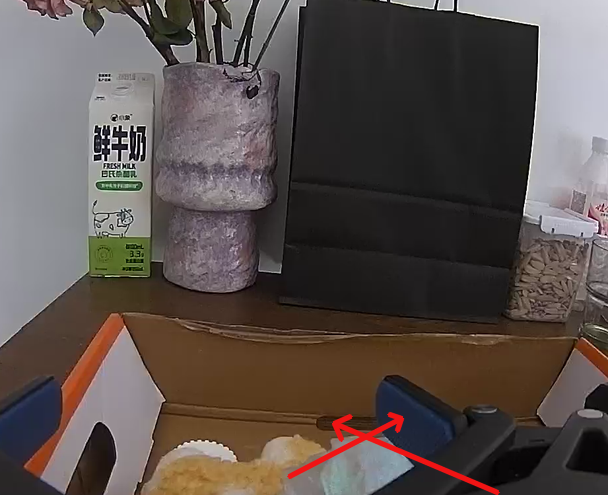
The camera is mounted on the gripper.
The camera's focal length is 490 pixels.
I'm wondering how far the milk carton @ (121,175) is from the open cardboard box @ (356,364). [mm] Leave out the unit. 340
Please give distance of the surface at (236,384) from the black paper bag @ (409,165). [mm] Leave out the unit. 295
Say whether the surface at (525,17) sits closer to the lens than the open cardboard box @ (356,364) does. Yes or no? no
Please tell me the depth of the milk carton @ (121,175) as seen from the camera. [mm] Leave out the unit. 506
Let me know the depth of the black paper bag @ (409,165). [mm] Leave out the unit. 494
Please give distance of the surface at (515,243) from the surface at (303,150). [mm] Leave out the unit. 249
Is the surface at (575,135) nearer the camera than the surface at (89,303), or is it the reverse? surface at (89,303)
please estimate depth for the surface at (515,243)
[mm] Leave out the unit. 502
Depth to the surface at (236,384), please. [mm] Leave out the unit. 306
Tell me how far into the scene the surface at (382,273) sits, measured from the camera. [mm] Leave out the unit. 516
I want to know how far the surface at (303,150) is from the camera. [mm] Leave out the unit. 487
